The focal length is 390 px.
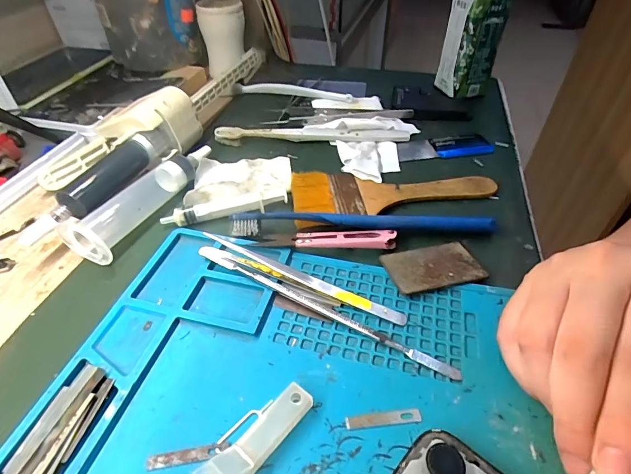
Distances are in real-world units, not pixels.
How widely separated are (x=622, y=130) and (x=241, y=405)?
2.923 feet

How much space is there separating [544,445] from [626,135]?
2.595 feet

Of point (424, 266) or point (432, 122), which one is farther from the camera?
point (432, 122)

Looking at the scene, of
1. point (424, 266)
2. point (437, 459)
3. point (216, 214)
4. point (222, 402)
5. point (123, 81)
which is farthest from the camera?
point (123, 81)

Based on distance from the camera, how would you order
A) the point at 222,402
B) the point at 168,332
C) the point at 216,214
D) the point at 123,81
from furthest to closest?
the point at 123,81
the point at 216,214
the point at 168,332
the point at 222,402

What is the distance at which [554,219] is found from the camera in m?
0.93

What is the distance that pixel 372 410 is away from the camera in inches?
7.34

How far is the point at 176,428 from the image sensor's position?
18.2 cm

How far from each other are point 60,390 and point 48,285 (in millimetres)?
87

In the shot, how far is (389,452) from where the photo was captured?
6.82 inches

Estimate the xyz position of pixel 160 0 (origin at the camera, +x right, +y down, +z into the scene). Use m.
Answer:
(-0.172, -0.262, 0.427)

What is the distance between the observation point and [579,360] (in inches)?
6.10

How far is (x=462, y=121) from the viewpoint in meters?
0.39

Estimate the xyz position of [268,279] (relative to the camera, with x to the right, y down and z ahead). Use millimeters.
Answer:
(-29, 26, 238)

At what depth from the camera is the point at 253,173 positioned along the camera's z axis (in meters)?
0.34

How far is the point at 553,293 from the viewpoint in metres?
0.18

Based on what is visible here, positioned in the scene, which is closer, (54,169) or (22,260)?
(22,260)

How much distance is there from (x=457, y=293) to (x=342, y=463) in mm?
120

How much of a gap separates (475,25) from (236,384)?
1.270 feet

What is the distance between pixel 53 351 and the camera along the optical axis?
0.21m

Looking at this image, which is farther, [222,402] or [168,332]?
[168,332]

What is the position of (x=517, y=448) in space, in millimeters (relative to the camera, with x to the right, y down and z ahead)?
(91, 95, 173)

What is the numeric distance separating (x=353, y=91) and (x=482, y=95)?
0.15m
